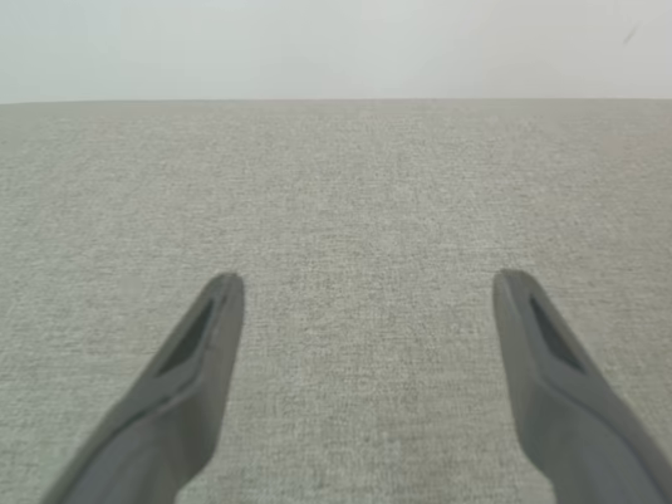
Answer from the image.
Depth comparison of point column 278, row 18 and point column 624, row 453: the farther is point column 278, row 18.
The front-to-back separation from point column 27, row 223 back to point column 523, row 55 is twenty-nine centimetres.
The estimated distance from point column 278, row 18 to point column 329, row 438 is forty-five centimetres.
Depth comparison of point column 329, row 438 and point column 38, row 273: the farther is point column 38, row 273.
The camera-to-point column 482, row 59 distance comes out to fifty-six centimetres.
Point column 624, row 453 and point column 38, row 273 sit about twenty-two centimetres from each other.
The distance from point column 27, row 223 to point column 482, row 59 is forty-three centimetres.
